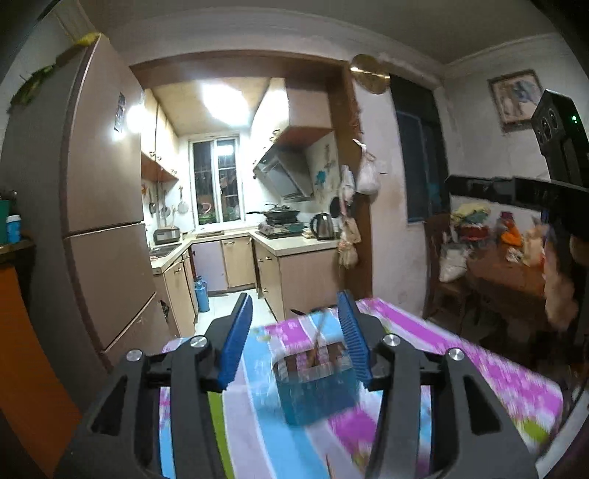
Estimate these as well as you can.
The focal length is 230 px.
Of the point at x=154, y=288 and the point at x=385, y=134, nearest the camera position is the point at x=154, y=288.
Straight-line distance, the point at x=385, y=134 to the point at x=154, y=288: 173.4 cm.
Of the point at x=258, y=58 and the point at x=313, y=395, the more distant from the viewpoint is the point at x=258, y=58.
Between the point at x=335, y=387 and the point at x=353, y=243, the nearer to the camera turns out to be the point at x=335, y=387.
distance from the point at x=258, y=58 to the point at x=335, y=387 is roughly 162.7 cm
The range from the camera to the point at x=413, y=146 is 160.1 cm.
